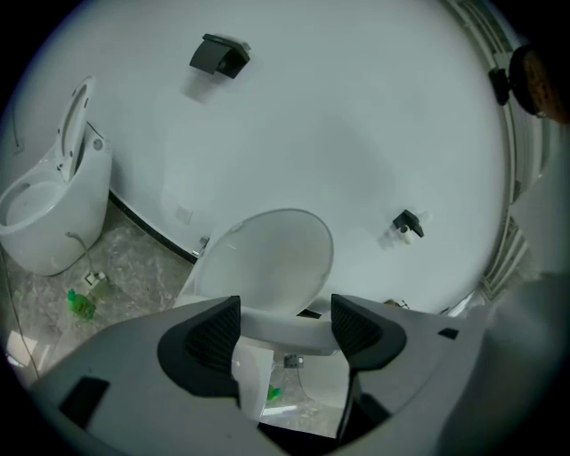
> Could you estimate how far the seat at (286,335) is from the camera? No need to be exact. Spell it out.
Eight centimetres.
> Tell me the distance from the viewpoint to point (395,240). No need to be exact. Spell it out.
Sixty-seven centimetres.
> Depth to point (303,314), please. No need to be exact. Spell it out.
One hundred ten centimetres.
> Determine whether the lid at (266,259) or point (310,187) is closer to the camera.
The lid at (266,259).
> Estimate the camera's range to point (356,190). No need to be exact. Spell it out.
Fifty-four centimetres.
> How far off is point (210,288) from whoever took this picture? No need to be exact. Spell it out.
Thirty-four centimetres.
